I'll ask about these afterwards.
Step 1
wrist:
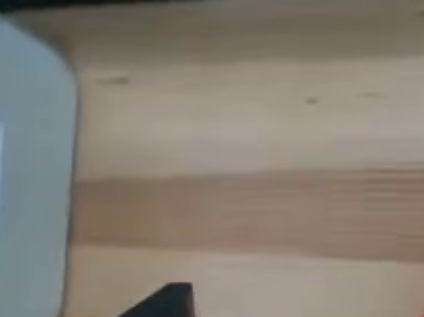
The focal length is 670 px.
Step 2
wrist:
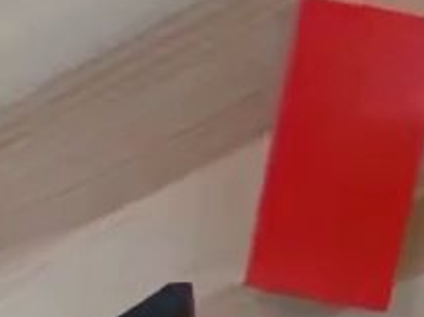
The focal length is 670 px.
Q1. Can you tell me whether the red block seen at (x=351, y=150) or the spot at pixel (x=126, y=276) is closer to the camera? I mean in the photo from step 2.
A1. the red block seen at (x=351, y=150)

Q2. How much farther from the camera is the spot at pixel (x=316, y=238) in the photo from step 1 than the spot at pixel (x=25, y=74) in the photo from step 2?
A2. 83mm

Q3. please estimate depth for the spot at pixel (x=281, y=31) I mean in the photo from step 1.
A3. 257mm

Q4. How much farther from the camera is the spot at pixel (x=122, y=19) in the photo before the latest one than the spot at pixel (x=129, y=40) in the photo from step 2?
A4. 123mm

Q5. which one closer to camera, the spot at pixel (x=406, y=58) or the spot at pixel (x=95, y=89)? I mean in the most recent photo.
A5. the spot at pixel (x=406, y=58)

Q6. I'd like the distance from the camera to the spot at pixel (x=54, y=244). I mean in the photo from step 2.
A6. 165mm

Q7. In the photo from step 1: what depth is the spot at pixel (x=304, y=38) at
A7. 254mm

